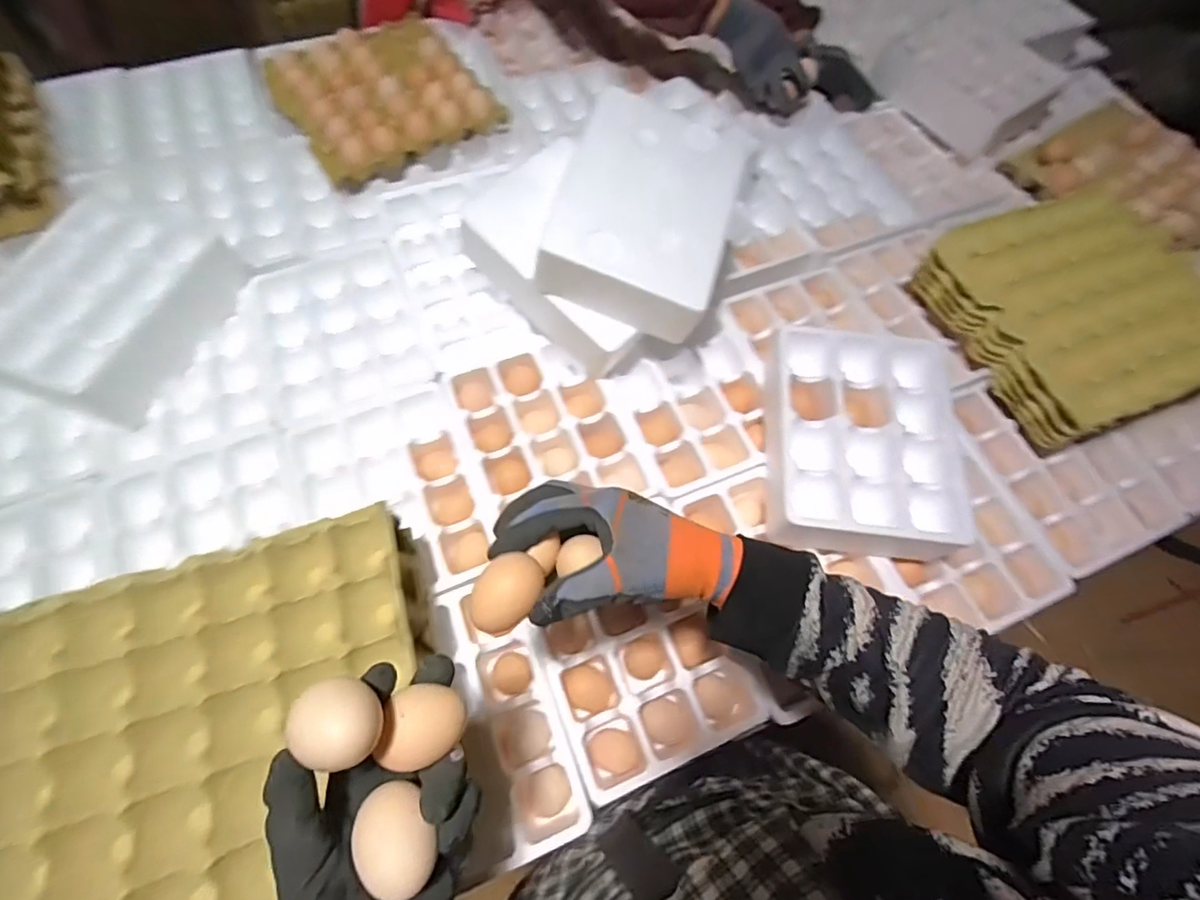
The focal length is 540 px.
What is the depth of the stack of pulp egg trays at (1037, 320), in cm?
68.5
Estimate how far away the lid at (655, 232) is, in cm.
59.3
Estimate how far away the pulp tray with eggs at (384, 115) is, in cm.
82.8
